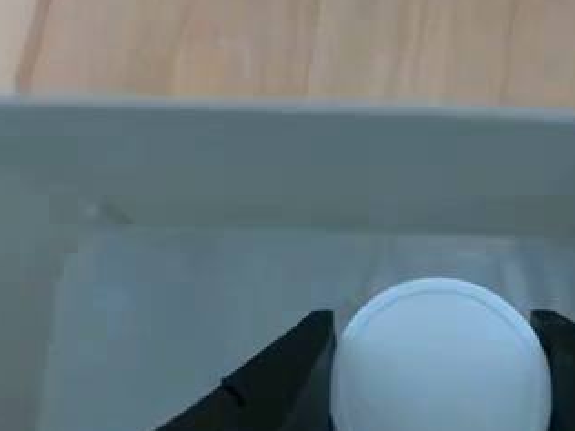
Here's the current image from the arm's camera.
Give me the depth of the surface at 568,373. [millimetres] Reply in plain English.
In camera coordinates, the surface at 568,373 has a depth of 80 millimetres.
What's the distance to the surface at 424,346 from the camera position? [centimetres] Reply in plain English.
The surface at 424,346 appears at a camera distance of 9.5 centimetres.
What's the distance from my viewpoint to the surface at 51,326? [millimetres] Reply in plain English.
In this image, the depth of the surface at 51,326 is roughly 194 millimetres.
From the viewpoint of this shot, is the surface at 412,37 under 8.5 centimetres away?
No.
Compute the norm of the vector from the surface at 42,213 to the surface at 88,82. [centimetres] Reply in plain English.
The segment joining the surface at 42,213 and the surface at 88,82 has a length of 5.8 centimetres.
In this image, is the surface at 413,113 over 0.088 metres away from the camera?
Yes.
